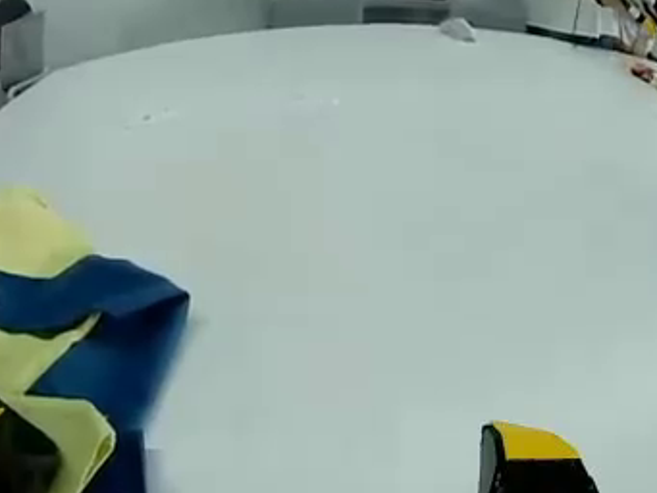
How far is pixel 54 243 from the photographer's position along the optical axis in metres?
0.270

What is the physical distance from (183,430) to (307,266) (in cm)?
14.0

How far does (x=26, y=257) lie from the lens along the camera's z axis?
24.7 centimetres

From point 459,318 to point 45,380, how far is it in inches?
10.04

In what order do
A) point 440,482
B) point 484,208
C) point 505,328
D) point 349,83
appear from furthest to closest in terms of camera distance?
point 349,83
point 484,208
point 505,328
point 440,482

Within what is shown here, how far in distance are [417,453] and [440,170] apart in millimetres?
274

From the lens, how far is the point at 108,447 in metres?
0.140

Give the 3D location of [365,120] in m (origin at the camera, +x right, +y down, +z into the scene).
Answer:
(0.048, -0.151, 0.477)

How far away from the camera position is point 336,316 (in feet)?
0.825

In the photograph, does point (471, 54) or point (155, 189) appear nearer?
point (155, 189)

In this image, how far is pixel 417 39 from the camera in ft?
2.796

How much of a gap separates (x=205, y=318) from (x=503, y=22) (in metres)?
2.060

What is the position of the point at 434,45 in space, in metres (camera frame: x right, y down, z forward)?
(0.257, -0.441, 0.815)

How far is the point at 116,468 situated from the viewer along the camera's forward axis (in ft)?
0.503

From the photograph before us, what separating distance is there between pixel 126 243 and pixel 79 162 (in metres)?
0.207

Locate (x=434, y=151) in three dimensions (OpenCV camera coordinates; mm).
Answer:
(116, -99, 417)

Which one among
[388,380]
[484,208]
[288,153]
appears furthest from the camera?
[288,153]

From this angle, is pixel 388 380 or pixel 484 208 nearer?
pixel 388 380

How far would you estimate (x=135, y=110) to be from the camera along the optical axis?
0.543 metres

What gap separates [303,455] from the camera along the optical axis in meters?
0.183

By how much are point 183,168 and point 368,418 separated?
311 millimetres

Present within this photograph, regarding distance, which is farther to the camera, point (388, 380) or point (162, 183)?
point (162, 183)

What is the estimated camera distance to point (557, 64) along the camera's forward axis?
76.7 centimetres
